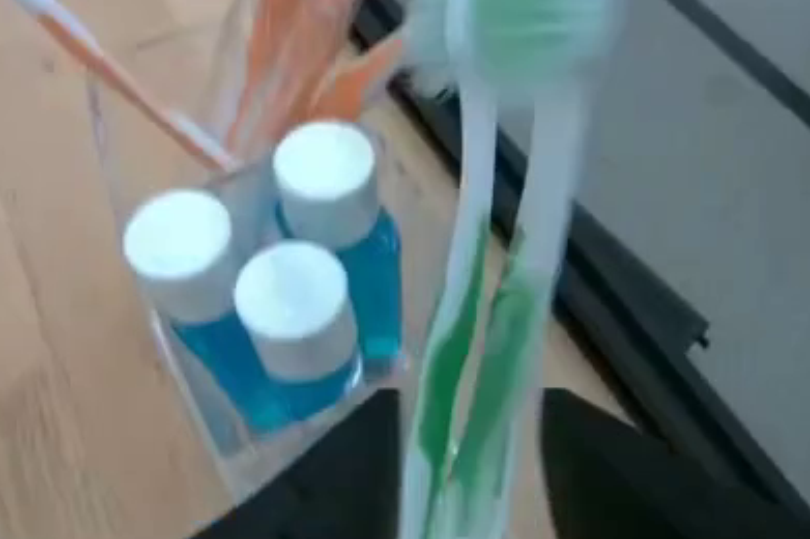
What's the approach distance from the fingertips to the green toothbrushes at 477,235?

Approx. 1.6 centimetres.

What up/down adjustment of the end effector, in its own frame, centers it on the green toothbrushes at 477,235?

2.5 centimetres up.

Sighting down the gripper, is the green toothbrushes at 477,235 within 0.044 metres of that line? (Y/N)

Y

